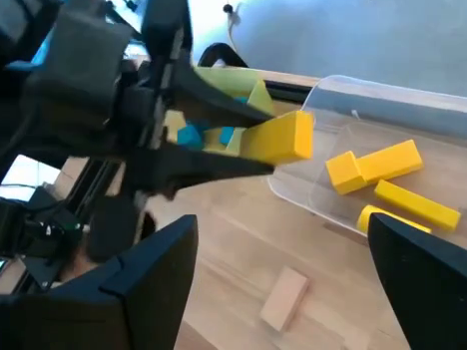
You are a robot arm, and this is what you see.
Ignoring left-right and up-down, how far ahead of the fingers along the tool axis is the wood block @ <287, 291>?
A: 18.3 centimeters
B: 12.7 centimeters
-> A: 18.3 centimeters
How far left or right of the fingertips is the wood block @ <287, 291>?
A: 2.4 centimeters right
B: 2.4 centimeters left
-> A: 2.4 centimeters right
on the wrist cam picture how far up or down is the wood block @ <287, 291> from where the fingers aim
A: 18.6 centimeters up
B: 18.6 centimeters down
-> B: 18.6 centimeters down
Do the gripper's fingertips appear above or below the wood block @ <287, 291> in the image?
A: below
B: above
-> B: above
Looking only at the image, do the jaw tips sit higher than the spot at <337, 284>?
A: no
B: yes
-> B: yes
